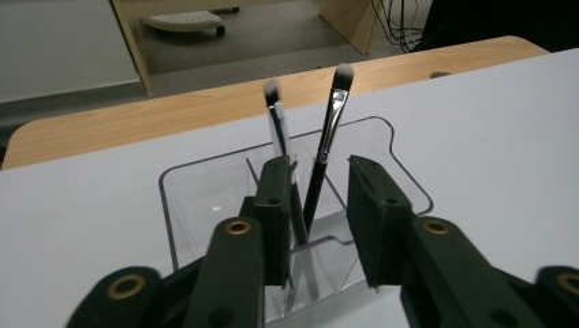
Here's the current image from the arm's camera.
Could you estimate how far the point at (x=312, y=265) is from the camera? Round it. Spell it out.

five inches

the point at (x=437, y=38) further from lens than the point at (x=335, y=137)

yes

Any idea how far the point at (x=112, y=40) is from the point at (x=312, y=265)? Round it. Spell it out.

fifty-one inches

What is the Euclidean distance between the point at (x=520, y=172) and the point at (x=167, y=114)? Round it. Spell it out.

fifteen inches

